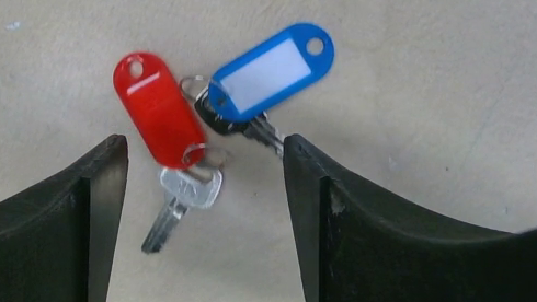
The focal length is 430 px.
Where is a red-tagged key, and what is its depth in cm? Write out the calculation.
Location: (146, 85)
Edges: (128, 54), (190, 165)
Apparent size = sqrt((190 - 128)**2 + (165 - 54)**2) = 127 px
True size ~ 4.9 cm
Distance = focal length * true size / apparent size = 430 * 4.9 / 127 = 16.6 cm
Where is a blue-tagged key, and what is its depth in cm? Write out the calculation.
Location: (294, 58)
Edges: (212, 108), (329, 38)
Apparent size = sqrt((329 - 212)**2 + (108 - 38)**2) = 136 px
True size ~ 4.9 cm
Distance = focal length * true size / apparent size = 430 * 4.9 / 136 = 15.5 cm
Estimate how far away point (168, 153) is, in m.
0.168
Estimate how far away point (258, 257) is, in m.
0.180
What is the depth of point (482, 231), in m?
0.071
